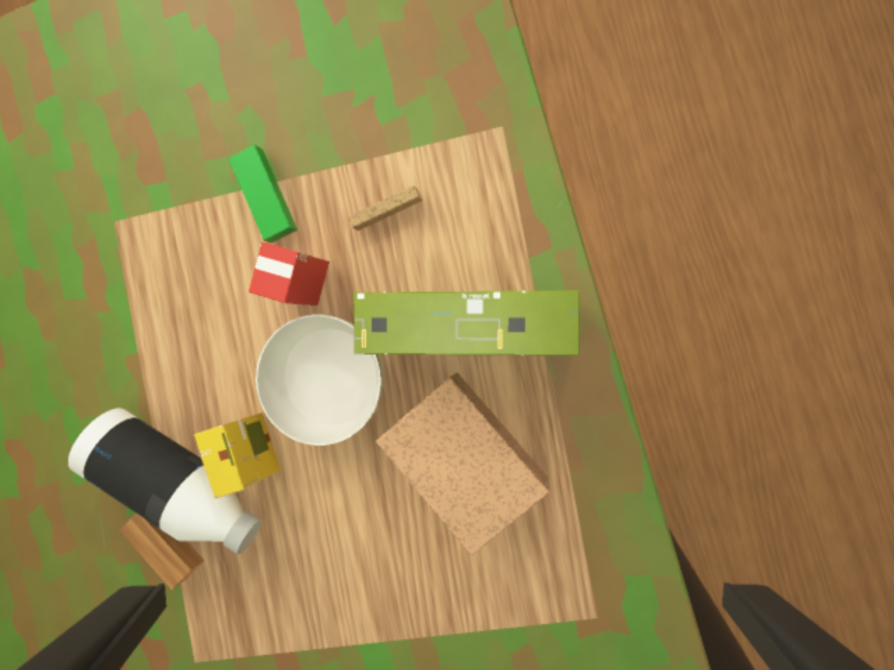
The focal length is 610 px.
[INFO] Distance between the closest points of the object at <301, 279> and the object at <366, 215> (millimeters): 34
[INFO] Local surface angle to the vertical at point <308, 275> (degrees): 0
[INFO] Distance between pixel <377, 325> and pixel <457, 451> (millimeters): 114
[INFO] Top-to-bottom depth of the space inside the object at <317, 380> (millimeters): 28
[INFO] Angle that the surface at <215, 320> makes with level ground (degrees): 0
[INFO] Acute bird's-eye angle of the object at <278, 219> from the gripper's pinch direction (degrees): 66
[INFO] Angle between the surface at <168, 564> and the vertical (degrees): 90
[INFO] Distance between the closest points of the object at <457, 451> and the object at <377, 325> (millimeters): 19
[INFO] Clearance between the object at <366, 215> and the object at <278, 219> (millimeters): 48
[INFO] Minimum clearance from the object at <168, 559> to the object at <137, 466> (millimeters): 10
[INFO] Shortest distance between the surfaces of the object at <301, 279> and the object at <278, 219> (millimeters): 16
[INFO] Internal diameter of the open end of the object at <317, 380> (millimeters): 97
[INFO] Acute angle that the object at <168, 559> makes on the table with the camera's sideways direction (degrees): 45
